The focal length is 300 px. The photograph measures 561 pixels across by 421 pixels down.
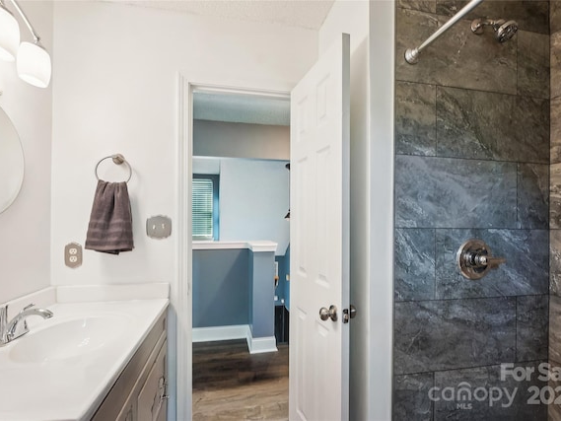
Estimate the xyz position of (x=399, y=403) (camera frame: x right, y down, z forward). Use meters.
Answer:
(0.49, 0.80, 1.24)

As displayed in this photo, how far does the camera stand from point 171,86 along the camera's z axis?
1.71 m

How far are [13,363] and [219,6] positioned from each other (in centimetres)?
181

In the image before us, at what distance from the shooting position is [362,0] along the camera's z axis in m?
1.30

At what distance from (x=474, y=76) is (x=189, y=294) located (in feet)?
5.95

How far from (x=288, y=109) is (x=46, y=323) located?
2.39m

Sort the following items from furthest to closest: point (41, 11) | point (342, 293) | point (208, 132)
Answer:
point (208, 132) → point (41, 11) → point (342, 293)

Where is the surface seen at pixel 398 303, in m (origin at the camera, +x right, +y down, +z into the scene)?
(0.49, 0.38, 1.24)

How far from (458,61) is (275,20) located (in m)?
1.05

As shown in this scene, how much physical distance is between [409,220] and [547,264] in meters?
0.77

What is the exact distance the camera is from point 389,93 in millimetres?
1258

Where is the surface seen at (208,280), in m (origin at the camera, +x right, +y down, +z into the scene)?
(-0.78, 0.76, 3.29)

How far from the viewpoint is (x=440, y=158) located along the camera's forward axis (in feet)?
4.24

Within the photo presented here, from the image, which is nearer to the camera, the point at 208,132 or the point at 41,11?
the point at 41,11

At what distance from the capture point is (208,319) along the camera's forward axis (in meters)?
3.29

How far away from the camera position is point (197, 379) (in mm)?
2486

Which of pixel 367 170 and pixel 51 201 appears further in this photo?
pixel 51 201

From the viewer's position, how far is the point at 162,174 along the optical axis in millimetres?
1705

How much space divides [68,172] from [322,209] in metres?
1.35

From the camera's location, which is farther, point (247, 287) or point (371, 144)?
point (247, 287)

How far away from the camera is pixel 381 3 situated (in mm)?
1249

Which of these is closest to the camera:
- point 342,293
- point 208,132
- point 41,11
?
point 342,293

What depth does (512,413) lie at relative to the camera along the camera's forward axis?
4.51ft
